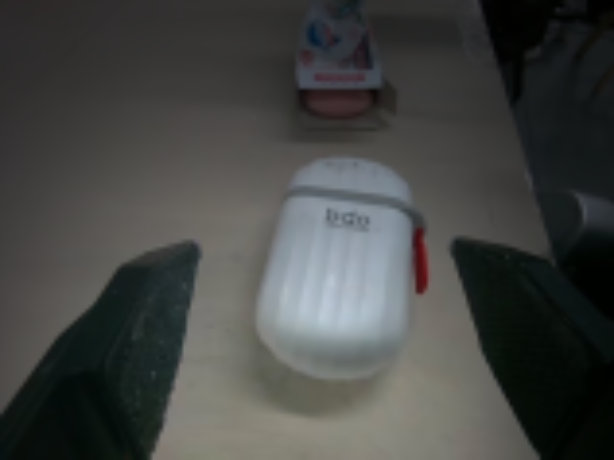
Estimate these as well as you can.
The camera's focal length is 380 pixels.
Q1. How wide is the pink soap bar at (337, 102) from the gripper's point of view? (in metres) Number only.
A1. 0.020

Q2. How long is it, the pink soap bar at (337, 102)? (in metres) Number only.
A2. 0.049

